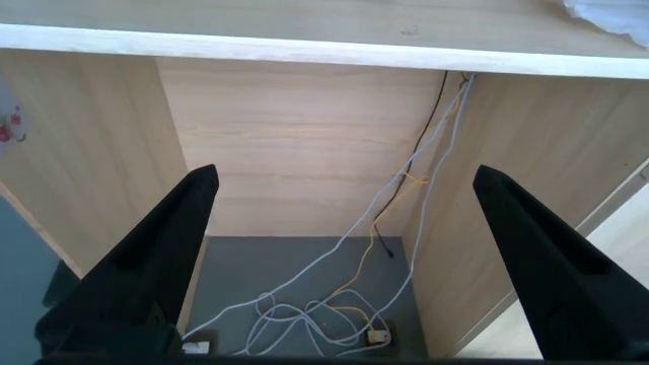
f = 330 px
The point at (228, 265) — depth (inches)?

Estimated at 45.3 inches.

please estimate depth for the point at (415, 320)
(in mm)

I'd say 1093 millimetres.

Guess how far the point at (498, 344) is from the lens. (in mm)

It's about 829 millimetres away.

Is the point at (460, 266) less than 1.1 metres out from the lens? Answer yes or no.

yes

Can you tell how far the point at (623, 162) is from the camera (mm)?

It's about 445 millimetres away.

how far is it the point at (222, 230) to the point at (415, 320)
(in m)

Best guess: 0.705 metres.

